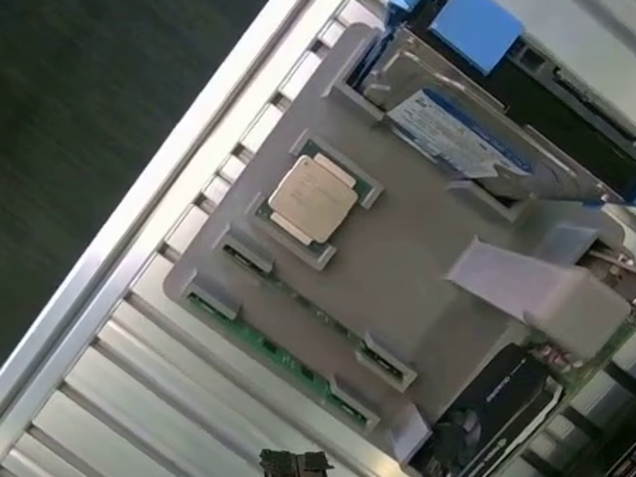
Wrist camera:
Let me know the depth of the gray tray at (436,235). It's roughly 35.5 centimeters from the lens.
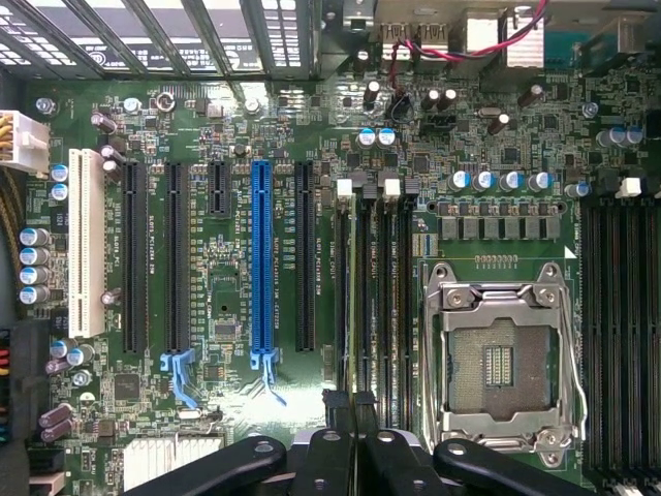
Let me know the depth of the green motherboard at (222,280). It's roughly 19.9 centimeters from the lens.
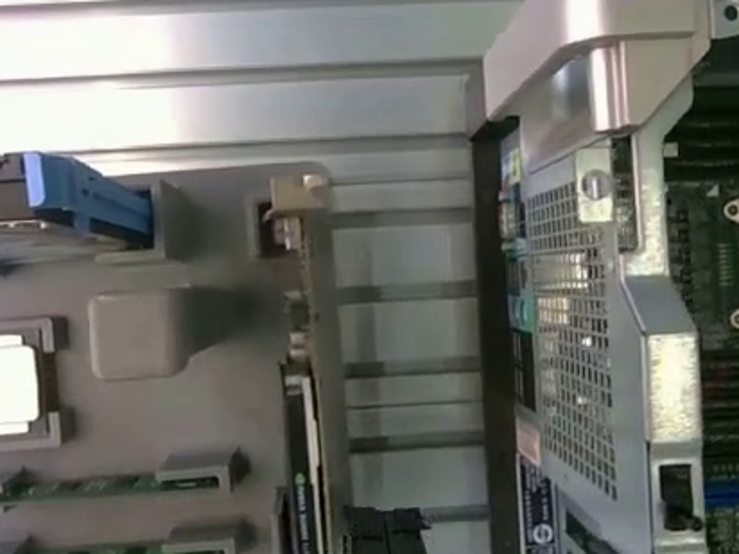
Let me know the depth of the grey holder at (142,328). It's roughly 22.6 centimeters from the lens.
